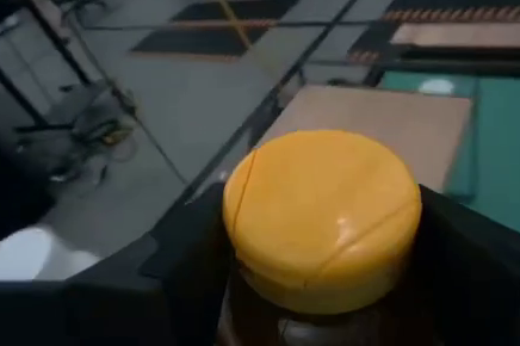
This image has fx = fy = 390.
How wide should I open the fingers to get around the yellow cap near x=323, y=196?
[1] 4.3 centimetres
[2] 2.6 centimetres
1

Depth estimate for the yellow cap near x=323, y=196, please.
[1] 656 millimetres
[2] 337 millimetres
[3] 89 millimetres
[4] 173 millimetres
3

